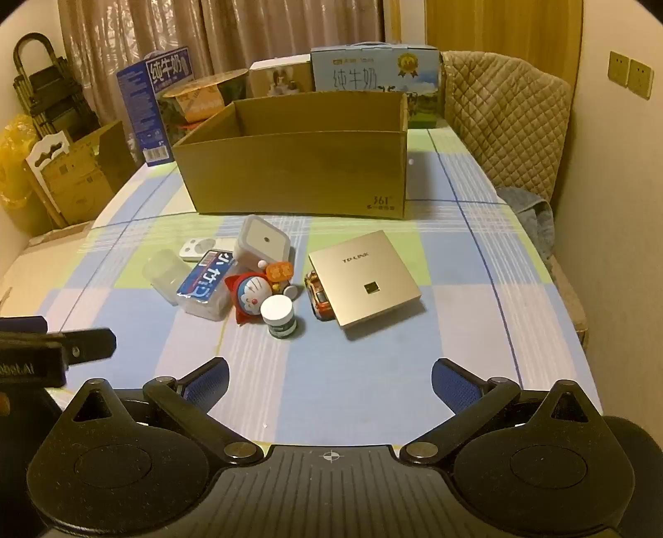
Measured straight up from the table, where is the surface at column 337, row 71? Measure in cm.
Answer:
Its height is 15.4 cm.
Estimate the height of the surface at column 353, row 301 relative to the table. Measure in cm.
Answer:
Its height is 2.9 cm.
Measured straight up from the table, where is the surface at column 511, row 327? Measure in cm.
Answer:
It's 0.0 cm up.
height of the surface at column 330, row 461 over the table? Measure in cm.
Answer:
It's 19.2 cm up.
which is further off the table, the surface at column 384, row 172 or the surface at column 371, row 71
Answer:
The surface at column 371, row 71 is higher.
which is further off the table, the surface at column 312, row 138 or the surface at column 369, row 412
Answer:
The surface at column 312, row 138 is higher.
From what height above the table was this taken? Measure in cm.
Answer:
It's 25.5 cm up.
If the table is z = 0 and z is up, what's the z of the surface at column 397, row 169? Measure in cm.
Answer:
Its height is 7.8 cm.
